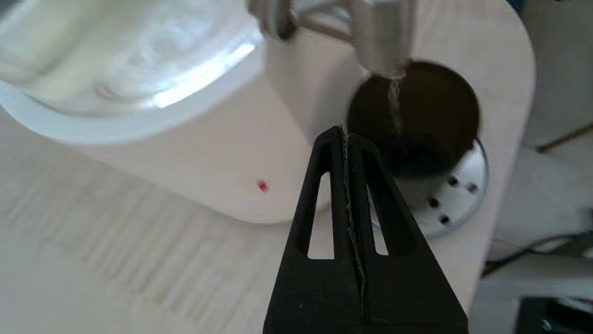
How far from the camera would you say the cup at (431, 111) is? 24.7 centimetres
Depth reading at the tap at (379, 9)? 13.4 centimetres
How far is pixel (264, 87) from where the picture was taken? 18.1 centimetres
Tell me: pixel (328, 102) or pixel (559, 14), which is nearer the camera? pixel (328, 102)
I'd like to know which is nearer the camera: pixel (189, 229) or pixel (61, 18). pixel (61, 18)
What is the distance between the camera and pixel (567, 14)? 114.5 centimetres
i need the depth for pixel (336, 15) 15.7 centimetres
